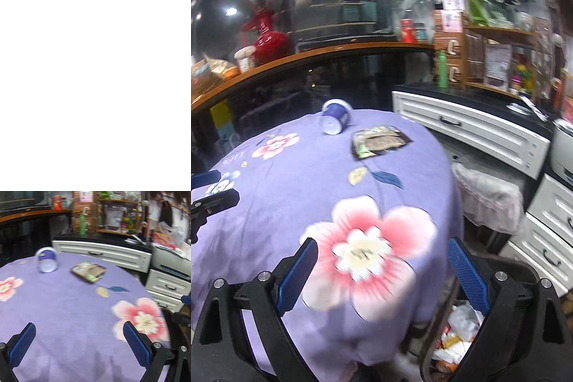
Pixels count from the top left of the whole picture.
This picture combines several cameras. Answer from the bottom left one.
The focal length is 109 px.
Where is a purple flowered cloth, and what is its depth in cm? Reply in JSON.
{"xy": [61, 306], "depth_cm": 25.8}
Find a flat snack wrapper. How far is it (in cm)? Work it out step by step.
Position in the image: (89, 271)
Edges: (77, 264), (102, 277)
Size in pixels = √((102 − 77)² + (277 − 264)²) = 28 px
Physical size ≈ 9.8 cm
Depth = focal length × physical size ÷ size in pixels = 109 × 9.8 ÷ 28 = 38.1 cm
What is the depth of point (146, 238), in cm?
76.4
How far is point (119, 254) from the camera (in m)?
0.68
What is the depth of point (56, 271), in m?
0.40
